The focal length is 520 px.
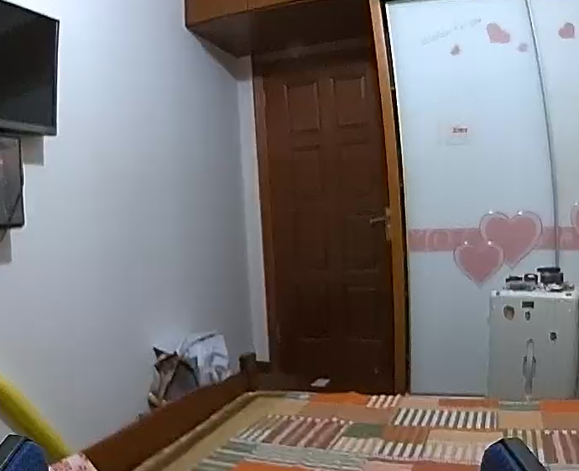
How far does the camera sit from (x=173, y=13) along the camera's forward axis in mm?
2525

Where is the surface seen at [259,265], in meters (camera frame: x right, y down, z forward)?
(-0.186, 0.188, 3.239)

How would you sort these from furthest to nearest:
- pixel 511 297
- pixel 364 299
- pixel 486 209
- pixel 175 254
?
pixel 364 299
pixel 175 254
pixel 486 209
pixel 511 297

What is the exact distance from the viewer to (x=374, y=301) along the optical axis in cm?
298.6

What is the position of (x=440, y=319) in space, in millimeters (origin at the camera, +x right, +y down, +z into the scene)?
(694, 370, 2281)

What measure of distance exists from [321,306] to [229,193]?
0.872 metres

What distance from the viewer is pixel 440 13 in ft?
7.359

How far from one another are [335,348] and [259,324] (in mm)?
512

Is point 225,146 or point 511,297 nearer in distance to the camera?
point 511,297

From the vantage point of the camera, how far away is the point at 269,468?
3.535ft

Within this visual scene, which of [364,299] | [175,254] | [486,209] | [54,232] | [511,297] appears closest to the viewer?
[54,232]

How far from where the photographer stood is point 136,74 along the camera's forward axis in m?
2.218

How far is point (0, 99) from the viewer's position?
4.509 feet

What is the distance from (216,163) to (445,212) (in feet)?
4.299

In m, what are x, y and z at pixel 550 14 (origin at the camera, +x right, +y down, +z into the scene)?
(1.208, -1.057, 2.044)

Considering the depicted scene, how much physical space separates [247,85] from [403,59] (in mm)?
1222

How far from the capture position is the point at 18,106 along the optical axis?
144.1 cm

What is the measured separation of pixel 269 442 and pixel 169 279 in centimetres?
131.7

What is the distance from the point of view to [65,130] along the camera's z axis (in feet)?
5.782

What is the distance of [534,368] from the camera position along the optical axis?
1757 mm

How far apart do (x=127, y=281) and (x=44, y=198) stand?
0.565 metres

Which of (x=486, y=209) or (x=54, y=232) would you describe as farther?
(x=486, y=209)

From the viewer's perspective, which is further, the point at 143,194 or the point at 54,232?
the point at 143,194
